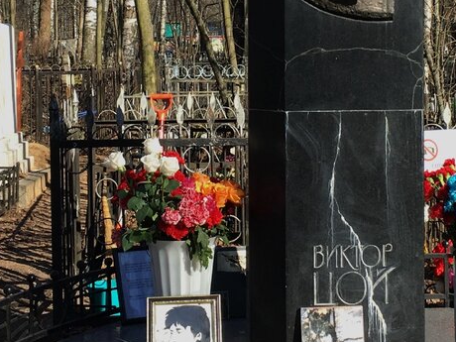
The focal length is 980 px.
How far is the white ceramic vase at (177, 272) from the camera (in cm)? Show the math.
Opposite edges: (152, 267), (212, 267)
Real size ~ 32.6 cm
Apparent size = 212 - 152 = 60 px
Distance = focal length * real size / apparent size = 980 * 32.6 / 60 = 532.5 cm
